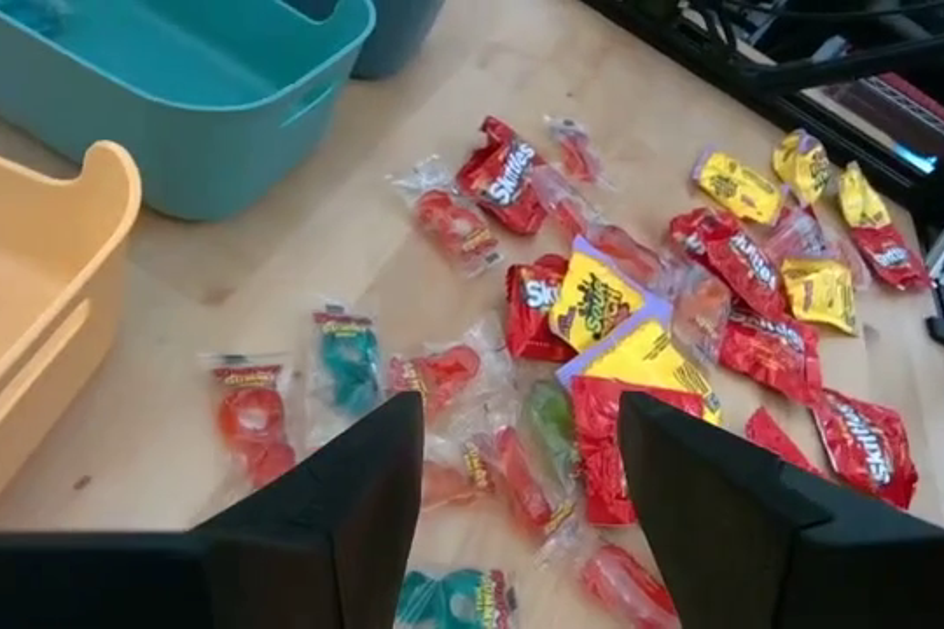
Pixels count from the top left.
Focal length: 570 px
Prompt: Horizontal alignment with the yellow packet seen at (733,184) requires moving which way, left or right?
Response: Right

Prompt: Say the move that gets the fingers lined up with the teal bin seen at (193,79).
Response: Left: 0.163 m; up: 0.075 m

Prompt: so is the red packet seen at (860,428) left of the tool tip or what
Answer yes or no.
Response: No

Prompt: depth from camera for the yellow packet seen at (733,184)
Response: 0.473 m

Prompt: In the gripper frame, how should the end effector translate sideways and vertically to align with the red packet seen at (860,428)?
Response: Right: 0.236 m; down: 0.129 m

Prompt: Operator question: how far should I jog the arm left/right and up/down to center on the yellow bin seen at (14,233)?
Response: Left: 0.178 m; up: 0.015 m

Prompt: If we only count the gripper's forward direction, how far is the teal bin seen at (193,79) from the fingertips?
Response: 0.241 m

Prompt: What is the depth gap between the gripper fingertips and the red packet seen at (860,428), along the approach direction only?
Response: 0.213 m

